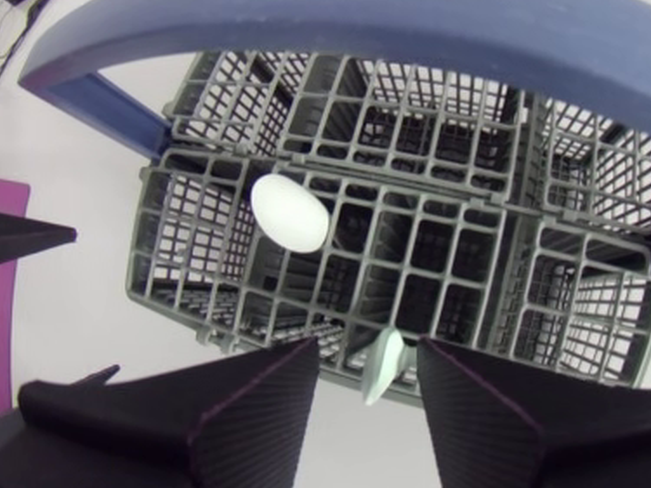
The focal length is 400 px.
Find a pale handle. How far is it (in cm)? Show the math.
Position in the image: (387, 367)
Opposite edges: (362, 385), (405, 342)
Size in the image = sqrt((405 - 362)^2 + (385 - 342)^2) = 61 px
Physical size ≈ 1.9 cm
Depth = focal length * physical size / size in the image = 400 * 1.9 / 61 = 12.5 cm
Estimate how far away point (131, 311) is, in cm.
29.4
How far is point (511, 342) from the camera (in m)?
0.123
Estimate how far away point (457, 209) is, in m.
0.132
